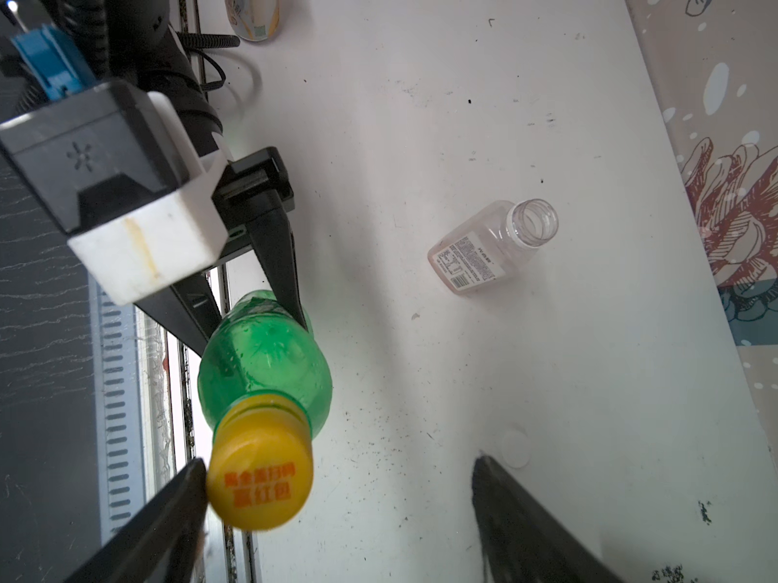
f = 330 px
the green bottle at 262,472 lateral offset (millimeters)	22 to the left
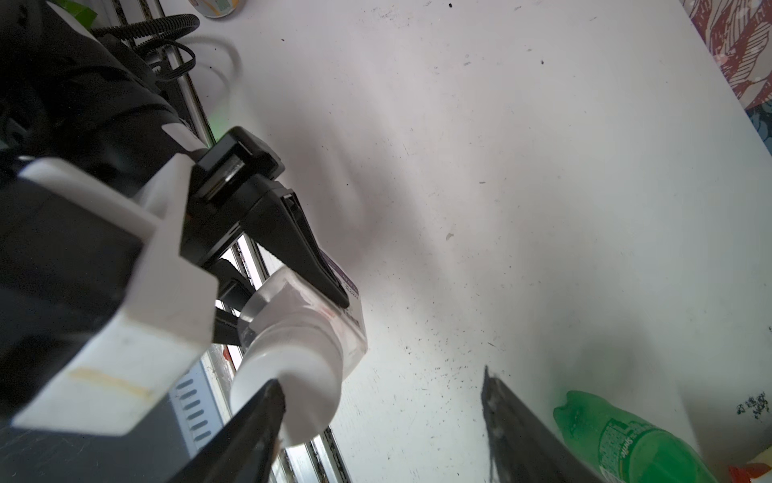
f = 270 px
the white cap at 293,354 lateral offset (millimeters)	33 to the left
